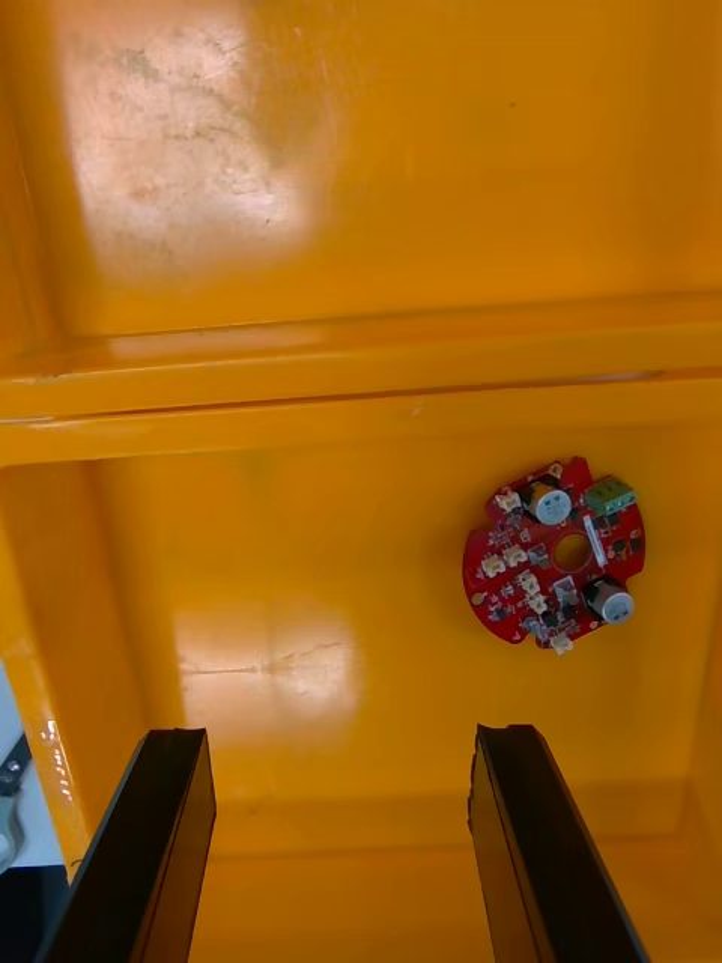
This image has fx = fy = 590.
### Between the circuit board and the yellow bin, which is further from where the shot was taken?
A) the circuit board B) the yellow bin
A

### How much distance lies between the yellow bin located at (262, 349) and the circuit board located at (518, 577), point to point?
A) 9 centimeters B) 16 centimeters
B

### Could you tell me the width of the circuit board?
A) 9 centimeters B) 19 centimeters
A

